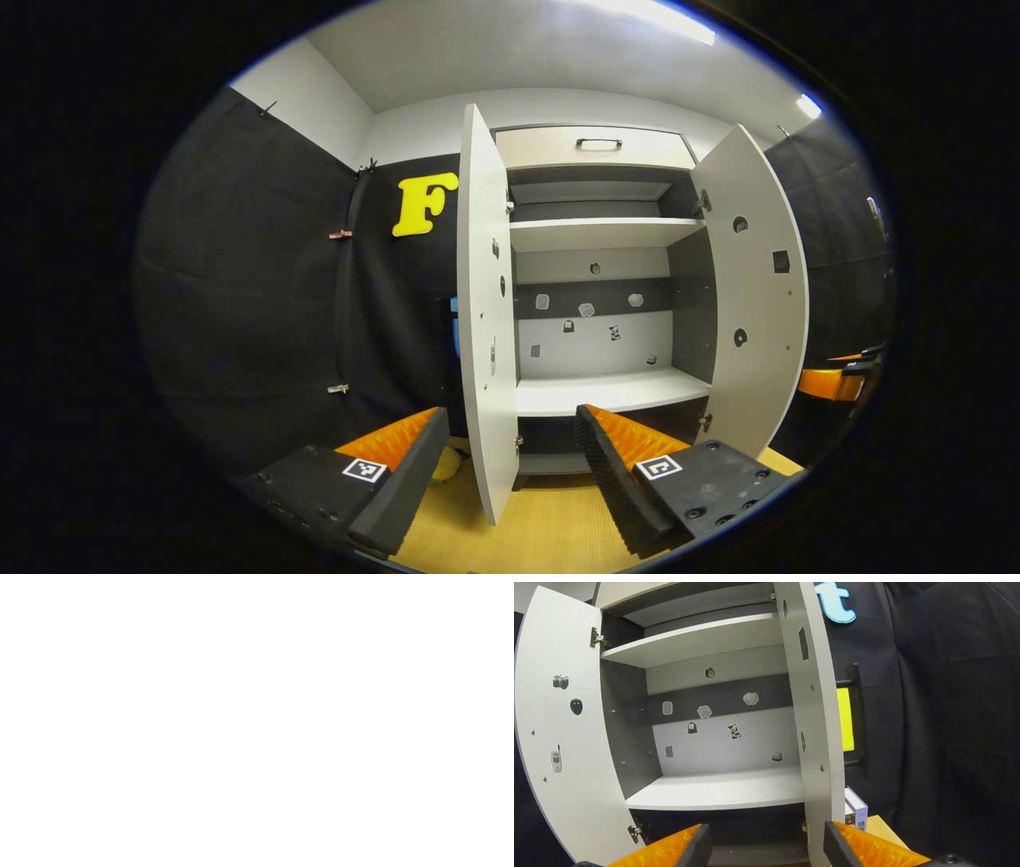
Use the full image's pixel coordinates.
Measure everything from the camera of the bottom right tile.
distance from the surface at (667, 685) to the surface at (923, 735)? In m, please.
1.078 meters.
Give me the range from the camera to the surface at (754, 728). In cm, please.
76.1 centimeters.
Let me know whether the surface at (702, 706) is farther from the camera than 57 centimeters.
Yes.
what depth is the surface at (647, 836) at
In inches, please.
22.5 inches.
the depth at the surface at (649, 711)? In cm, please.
76.2 centimeters.
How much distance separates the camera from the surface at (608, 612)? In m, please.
0.481 meters.
